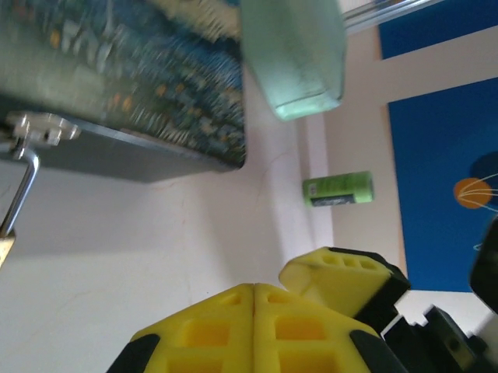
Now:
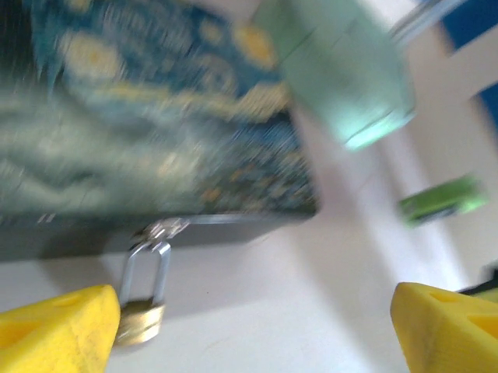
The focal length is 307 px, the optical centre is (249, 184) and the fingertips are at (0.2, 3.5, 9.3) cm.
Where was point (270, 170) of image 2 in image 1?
[203, 100]
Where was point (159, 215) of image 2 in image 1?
[37, 105]
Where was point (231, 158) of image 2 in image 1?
[161, 66]
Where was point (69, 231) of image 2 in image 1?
out of view
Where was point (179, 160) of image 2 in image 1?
[86, 36]
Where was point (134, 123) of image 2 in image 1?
out of view
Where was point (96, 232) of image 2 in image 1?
out of view
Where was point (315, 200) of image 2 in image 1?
[245, 150]
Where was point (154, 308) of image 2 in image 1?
[3, 241]
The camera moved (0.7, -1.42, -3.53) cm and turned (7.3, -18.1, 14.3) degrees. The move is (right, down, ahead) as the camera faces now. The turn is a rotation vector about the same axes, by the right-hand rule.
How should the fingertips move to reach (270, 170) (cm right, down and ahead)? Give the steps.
Same point in image 1: (203, 100)
Lens distortion: small
With the camera's turn undone = (203, 100) rotated by (-7.3, 18.1, -14.3) degrees = (286, 143)
Disparity in y = 143 - 170 = -27 px
Pixels from centre = 143 - 184 = -41 px
Depth = (focal length * move down - pixels from centre * move ahead) / disparity = (307 * (-1.42) - (-41) * (-3.53)) / (-27) = (-435.94 - 144.73) / (-27) = -580.67 / (-27) = 21.5 cm
Right of the camera = (x - centre x) * depth / focal length = (270 - 249) * 21.5 / 307 = 1.5 cm
Down from the camera = (y - centre y) * depth / focal length = (170 - 184) * 21.5 / 307 = -1.0 cm
From the fingertips = (right, down, depth) - fingertips = (1.5, -1.0, 21.5) - (0.2, 3.5, 9.3) = (1.3, -4.5, 12.2) cm
Is that point where the fingertips would close? no
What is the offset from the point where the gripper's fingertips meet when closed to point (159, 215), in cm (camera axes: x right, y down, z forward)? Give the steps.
Same point in image 1: (37, 105)
Lens distortion: small
With the camera's turn undone = (37, 105) rotated by (-7.3, 18.1, -14.3) degrees = (153, 189)
Disparity in y = 189 - 215 = -26 px
Pixels from centre = 189 - 184 = 5 px
Depth = (focal length * move down - pixels from centre * move ahead) / disparity = (307 * (-1.42) - 5 * (-3.53)) / (-26) = (-435.94 - (-17.65)) / (-26) = -418.29 / (-26) = 16.1 cm
Right of the camera = (x - centre x) * depth / focal length = (159 - 249) * 16.1 / 307 = -4.7 cm
Down from the camera = (y - centre y) * depth / focal length = (215 - 184) * 16.1 / 307 = 1.6 cm
From the fingertips = (right, down, depth) - fingertips = (-4.7, 1.6, 16.1) - (0.2, 3.5, 9.3) = (-4.9, -1.9, 6.8) cm
Is that point where the fingertips would close? no
